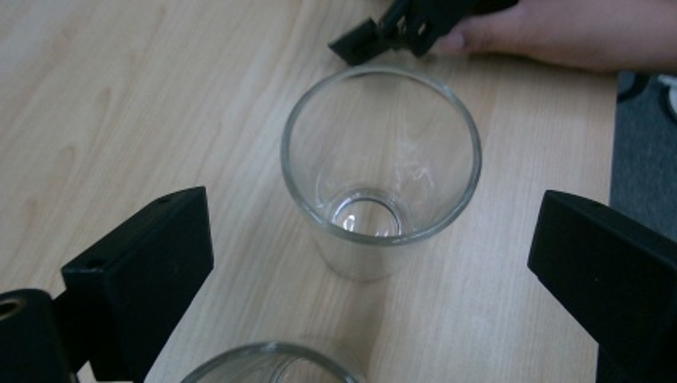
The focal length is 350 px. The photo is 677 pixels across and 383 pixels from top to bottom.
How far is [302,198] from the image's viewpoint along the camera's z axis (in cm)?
10.6

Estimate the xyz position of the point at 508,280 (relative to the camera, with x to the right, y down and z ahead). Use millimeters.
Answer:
(97, 50, 197)

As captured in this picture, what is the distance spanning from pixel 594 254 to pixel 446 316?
0.13 metres

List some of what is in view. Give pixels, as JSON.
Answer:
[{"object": "clear empty glass", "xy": [382, 168]}]

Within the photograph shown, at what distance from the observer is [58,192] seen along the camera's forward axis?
227mm

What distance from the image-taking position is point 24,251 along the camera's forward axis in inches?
8.44

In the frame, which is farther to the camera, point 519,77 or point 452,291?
point 519,77

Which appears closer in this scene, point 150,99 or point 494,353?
point 494,353

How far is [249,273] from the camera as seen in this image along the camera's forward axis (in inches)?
8.04

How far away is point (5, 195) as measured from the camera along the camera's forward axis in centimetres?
22.8

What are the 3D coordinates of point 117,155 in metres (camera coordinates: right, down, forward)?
(-0.151, -0.025, 0.235)

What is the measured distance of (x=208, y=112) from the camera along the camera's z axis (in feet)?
0.80

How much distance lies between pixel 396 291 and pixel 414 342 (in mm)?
28

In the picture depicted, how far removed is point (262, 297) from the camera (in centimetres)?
19.9

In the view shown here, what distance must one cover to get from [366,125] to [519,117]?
138 mm

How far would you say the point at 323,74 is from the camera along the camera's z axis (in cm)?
25.2

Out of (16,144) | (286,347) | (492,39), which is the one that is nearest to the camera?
(286,347)

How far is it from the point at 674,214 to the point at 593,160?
0.80m
